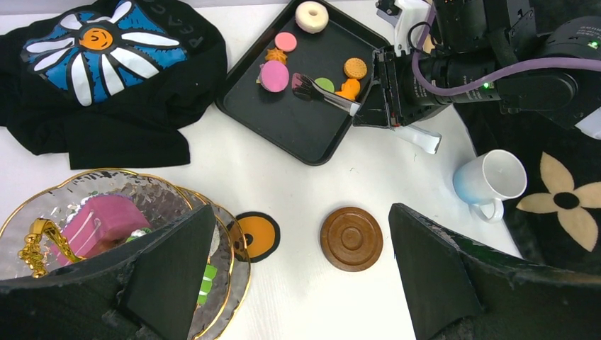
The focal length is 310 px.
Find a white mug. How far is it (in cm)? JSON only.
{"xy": [490, 180], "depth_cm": 55.8}
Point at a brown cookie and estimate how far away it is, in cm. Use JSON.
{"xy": [354, 68], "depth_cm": 62.4}
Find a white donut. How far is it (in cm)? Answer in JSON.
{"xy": [312, 15], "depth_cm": 61.2}
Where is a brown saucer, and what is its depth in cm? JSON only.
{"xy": [350, 239], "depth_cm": 52.2}
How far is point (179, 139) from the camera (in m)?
0.510
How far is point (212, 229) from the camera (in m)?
0.147
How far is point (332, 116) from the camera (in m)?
0.594
